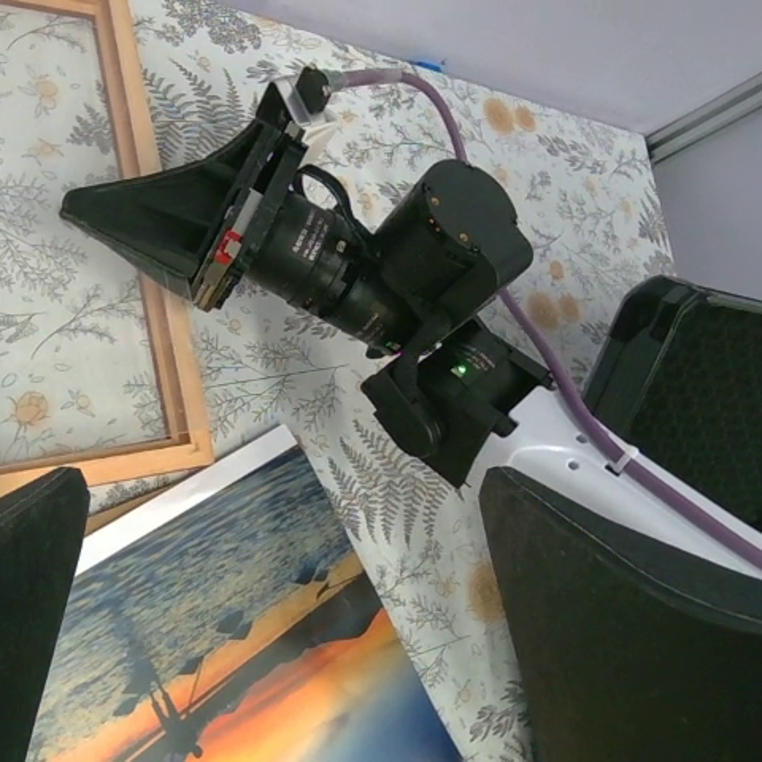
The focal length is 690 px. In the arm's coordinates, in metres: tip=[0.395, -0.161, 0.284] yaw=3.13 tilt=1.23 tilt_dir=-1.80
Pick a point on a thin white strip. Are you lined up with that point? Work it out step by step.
Thin white strip: at (108, 540)
Where the gripper would land if lowered straight down: (41, 546)
Offset right in the image ≈ 0.035 m
Offset up in the image ≈ 0.004 m
Image right, in the arm's axes = (cos(yaw), sin(yaw)) = (cos(3.13), sin(3.13)) = (-1.000, 0.012)
Image up, in the arm's axes = (-sin(yaw), cos(yaw)) = (-0.012, -1.000)
Move = offset right * image right + offset up * image up = 0.035 * (-1.000, 0.012) + 0.004 * (-0.012, -1.000) = (-0.035, -0.004) m
Target = tip + move = (0.395, -0.161) + (-0.035, -0.004) = (0.360, -0.165) m
Length of the move = sqrt((-0.035)^2 + (-0.004)^2) = 0.035 m
Lined up (within 0.02 m)? 0.035 >= 0.02, so no
